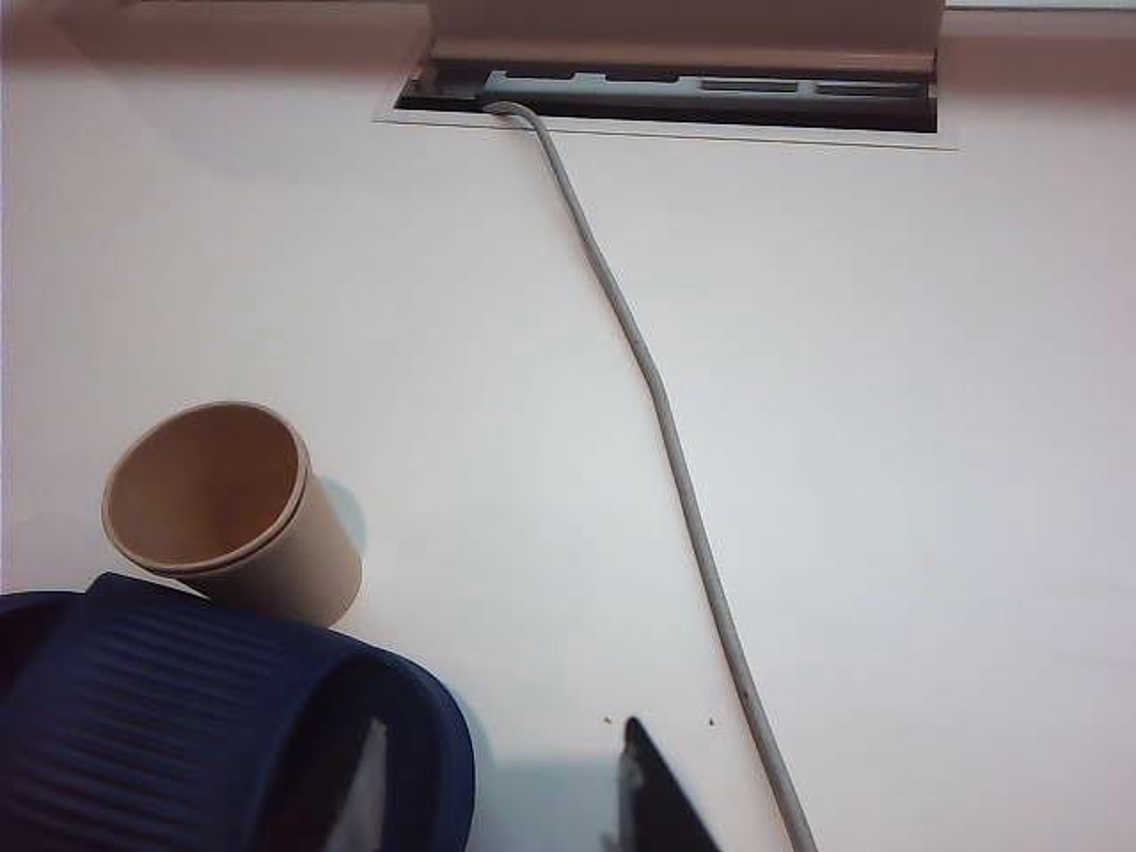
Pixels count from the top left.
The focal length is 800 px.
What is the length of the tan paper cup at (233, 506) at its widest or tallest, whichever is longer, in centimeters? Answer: 10.3
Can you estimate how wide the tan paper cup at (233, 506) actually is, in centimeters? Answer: 7.2
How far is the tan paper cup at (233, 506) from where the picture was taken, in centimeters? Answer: 35.8
